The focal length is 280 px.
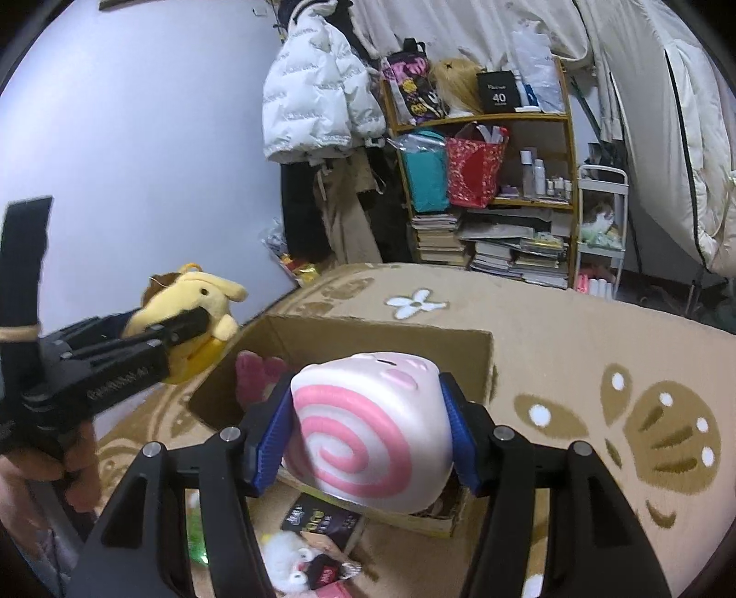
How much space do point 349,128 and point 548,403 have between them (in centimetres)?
93.7

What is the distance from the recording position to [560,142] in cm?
81.9

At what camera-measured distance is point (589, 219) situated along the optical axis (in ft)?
2.530

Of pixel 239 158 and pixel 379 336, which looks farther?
pixel 239 158

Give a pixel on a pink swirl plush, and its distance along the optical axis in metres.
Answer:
(373, 442), 0.082 metres

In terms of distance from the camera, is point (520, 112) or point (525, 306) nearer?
point (525, 306)

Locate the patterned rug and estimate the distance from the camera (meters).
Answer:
(598, 350), 0.281 meters

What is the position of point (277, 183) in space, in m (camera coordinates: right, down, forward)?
(-0.436, -0.593, 1.244)

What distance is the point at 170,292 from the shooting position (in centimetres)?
17.0

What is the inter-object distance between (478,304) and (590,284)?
826 mm

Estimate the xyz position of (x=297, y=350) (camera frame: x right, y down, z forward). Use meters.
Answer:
(-0.082, 0.053, 0.327)

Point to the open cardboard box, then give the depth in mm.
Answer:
[387, 341], 255 mm

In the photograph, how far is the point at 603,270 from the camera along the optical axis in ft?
2.852

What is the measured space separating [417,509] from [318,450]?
0.042 metres

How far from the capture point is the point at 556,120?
2.139 feet

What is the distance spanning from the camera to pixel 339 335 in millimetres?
278

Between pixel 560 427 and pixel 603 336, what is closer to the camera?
pixel 560 427

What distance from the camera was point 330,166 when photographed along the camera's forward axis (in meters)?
1.045

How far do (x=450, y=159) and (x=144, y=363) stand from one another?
1032mm

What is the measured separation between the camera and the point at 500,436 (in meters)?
0.070

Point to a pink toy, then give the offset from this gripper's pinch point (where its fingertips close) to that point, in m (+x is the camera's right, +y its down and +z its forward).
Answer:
[258,373], offset (-0.111, 0.032, 0.138)
